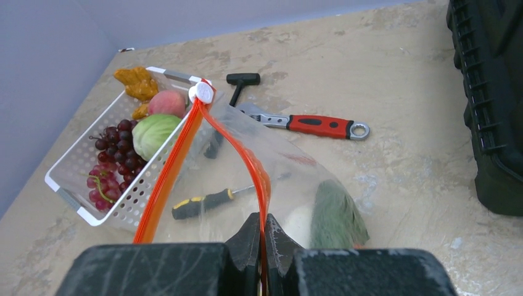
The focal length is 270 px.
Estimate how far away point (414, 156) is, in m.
0.379
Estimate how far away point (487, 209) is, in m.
0.317
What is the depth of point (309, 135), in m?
0.454
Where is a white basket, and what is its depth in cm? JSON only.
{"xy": [66, 179], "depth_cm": 49.9}
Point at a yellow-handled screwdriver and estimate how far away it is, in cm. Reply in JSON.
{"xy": [195, 206], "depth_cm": 42.2}
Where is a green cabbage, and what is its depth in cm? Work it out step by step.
Location: (153, 129)
Edges: (135, 151), (165, 114)
Size in the image = √((165 − 135)² + (151 − 114)²) = 48 px
Physical size ≈ 8.2 cm
Depth = focal length × physical size ÷ size in the image = 270 × 8.2 ÷ 48 = 46.1 cm
